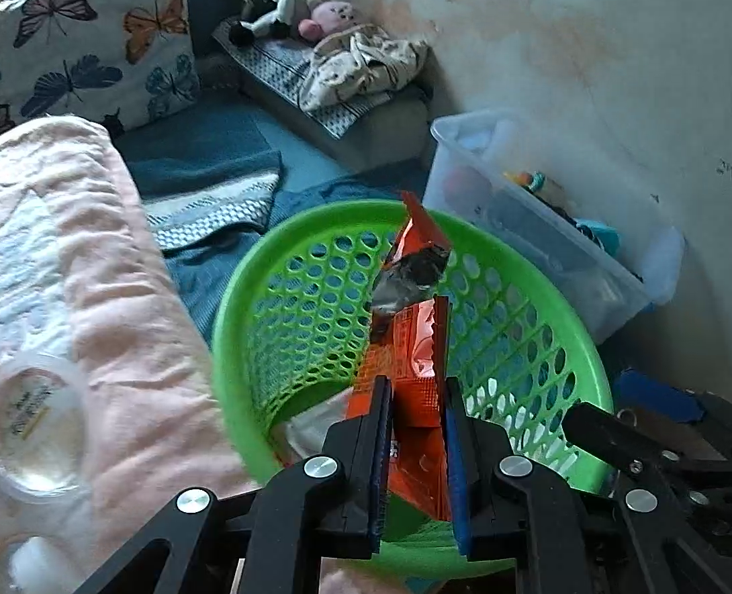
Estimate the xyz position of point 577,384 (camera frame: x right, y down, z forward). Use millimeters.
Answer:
(161, 69, 283)

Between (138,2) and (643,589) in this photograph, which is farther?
(138,2)

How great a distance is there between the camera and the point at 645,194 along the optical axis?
648 millimetres

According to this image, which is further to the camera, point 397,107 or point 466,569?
point 397,107

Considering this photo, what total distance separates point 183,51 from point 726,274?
1.38 meters

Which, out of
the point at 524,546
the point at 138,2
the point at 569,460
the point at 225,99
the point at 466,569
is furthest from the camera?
the point at 225,99

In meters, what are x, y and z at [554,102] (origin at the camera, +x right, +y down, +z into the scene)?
(0.374, -0.397, 0.708)

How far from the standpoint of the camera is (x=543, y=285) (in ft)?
1.04

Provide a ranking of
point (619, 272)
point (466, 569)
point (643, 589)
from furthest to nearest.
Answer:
point (619, 272) > point (466, 569) > point (643, 589)

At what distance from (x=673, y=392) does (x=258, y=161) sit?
0.84 metres

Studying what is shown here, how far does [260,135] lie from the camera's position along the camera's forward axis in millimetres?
940

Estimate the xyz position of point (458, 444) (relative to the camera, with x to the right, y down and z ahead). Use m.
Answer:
(0.019, 0.032, 0.084)

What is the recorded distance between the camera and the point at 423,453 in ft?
0.35

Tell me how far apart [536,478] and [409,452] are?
1.78 inches

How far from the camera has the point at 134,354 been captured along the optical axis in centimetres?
20.0

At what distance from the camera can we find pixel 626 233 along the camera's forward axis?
710 mm

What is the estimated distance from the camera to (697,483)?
3.90 inches

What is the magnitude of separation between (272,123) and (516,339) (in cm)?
89.8

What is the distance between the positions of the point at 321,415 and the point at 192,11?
1.14m

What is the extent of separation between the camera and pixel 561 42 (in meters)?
0.64

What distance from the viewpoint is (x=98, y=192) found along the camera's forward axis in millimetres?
273

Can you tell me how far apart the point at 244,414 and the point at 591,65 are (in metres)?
0.81

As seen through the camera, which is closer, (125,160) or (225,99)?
(125,160)
